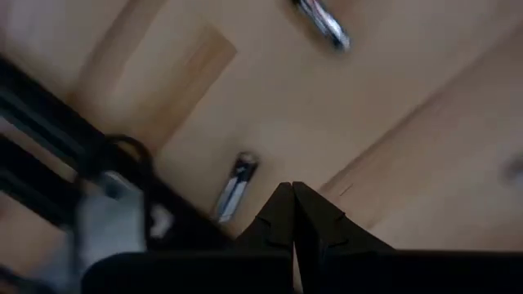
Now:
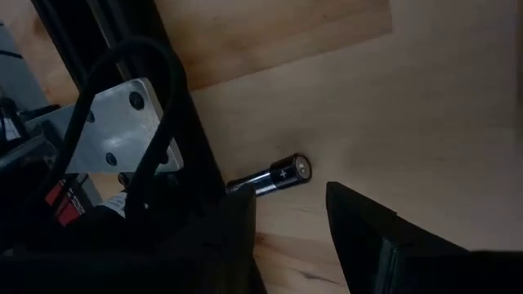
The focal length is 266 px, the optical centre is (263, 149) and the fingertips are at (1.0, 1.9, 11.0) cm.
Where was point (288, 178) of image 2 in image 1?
[246, 168]
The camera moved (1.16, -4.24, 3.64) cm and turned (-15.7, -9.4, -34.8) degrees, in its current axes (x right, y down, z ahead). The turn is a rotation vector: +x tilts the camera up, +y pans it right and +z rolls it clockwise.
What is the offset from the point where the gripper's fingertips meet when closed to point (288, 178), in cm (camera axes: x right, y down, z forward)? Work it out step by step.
Same point in image 1: (246, 168)
Lens distortion: small
With the camera's turn undone = (246, 168) rotated by (15.7, 9.4, 34.8) degrees = (301, 98)
Parallax in y = 98 - 178 = -80 px
Pixels from centre = 98 - 149 = -51 px
Depth = (focal length · move down - pixels from centre · move ahead) / parallax = (266 · (-4.24) - (-51) · 3.64) / (-80) = (-1127.84 - (-185.64)) / (-80) = -942.2 / (-80) = 11.8 cm
Right of the camera = (x - centre x) · depth / focal length = (288 - 263) · 11.8 / 266 = 1.1 cm
Down from the camera = (y - centre y) · depth / focal length = (178 - 149) · 11.8 / 266 = 1.3 cm
From the fingertips = (right, down, depth) - fingertips = (1.1, 1.3, 11.8) - (1.0, 1.9, 11.0) = (0.1, -0.6, 0.8) cm
Between the fingers? maybe
